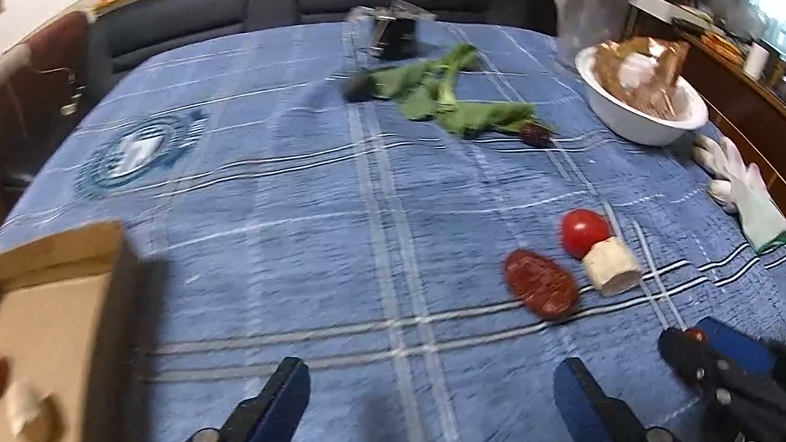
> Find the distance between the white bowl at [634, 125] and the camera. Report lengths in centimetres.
29 cm.
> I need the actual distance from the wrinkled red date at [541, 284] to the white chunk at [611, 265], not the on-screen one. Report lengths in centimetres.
4 cm.
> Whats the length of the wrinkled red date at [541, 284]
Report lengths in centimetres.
4 cm.
